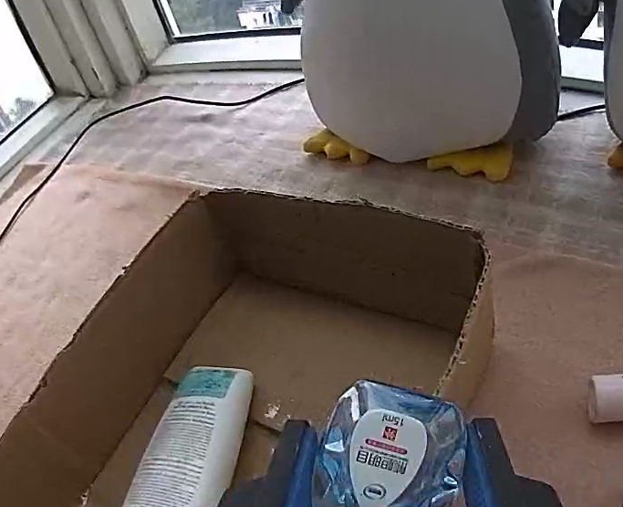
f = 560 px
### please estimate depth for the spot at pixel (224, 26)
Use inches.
23.3 inches

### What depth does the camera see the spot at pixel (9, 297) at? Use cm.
40.8 centimeters

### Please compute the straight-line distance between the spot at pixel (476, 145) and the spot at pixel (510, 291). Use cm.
11.5 centimeters

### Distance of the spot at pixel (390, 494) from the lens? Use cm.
10.1 centimeters

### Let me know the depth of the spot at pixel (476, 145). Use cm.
34.6 centimeters

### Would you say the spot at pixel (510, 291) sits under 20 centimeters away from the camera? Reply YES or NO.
NO

